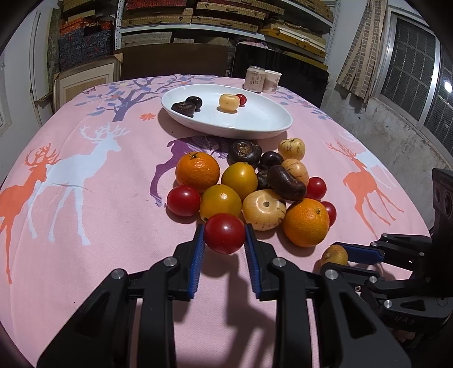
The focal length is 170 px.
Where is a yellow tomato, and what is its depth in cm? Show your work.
Location: (219, 198)
Endpoints: (200, 204), (240, 198)
Apparent size = √((240 - 200)² + (204 - 198)²) = 40 px
Physical size ≈ 3.5 cm
Distance = focal length × physical size / apparent size = 170 × 3.5 / 40 = 14.9 cm
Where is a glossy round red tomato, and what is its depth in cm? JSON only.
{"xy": [316, 188], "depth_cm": 19.1}
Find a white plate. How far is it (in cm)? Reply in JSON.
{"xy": [262, 119], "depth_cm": 33.7}
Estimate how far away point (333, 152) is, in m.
0.31
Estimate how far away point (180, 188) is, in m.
0.15
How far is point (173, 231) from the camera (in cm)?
14.6
